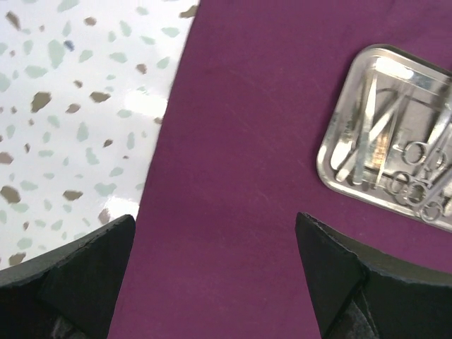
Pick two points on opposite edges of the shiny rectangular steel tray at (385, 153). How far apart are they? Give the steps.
True size ~ 16.7 cm
Edges: (379, 205), (430, 64)
Size in the image = sqrt((430 - 379)**2 + (205 - 64)**2) = 150 px
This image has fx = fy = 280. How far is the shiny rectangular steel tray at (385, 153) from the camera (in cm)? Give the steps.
Depth = focal length * true size / size in the image = 280 * 16.7 / 150 = 31.2 cm
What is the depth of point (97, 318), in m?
0.10
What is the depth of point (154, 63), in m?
0.28
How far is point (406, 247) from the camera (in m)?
0.33
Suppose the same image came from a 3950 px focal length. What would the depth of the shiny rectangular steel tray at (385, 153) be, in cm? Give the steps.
Depth = focal length * true size / size in the image = 3950 * 16.7 / 150 = 439.8 cm
